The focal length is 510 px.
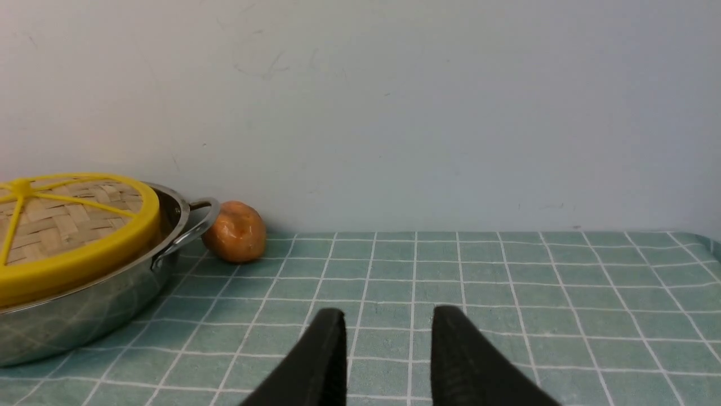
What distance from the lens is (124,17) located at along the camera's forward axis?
53.0 centimetres

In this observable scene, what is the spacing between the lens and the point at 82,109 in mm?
578

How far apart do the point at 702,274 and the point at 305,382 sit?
1.704 feet

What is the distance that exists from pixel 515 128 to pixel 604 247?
15.9cm

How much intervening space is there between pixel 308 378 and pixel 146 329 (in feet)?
1.440

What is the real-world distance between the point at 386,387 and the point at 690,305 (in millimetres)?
277

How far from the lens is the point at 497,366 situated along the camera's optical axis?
8.7cm

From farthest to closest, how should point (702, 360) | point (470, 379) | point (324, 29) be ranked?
point (324, 29) → point (702, 360) → point (470, 379)

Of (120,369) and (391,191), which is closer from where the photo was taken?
(120,369)

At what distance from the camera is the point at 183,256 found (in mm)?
594

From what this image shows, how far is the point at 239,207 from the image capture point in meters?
0.571

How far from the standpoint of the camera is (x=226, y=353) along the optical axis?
436 mm

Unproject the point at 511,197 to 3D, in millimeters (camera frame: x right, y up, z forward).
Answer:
(160, 17, 586)

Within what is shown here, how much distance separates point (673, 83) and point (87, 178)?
1.991 ft

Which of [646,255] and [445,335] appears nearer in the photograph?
[445,335]

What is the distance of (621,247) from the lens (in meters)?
0.547

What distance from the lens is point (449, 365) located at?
97 mm

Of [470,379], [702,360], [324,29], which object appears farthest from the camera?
[324,29]

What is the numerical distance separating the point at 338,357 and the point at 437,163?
49.2 centimetres

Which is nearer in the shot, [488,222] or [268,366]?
[268,366]

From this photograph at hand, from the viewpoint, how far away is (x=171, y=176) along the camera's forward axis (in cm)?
60.9

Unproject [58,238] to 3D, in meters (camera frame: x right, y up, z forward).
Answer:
(-0.262, -0.022, 0.431)

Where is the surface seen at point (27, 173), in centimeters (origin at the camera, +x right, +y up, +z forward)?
(-41.7, 4.7, 62.2)
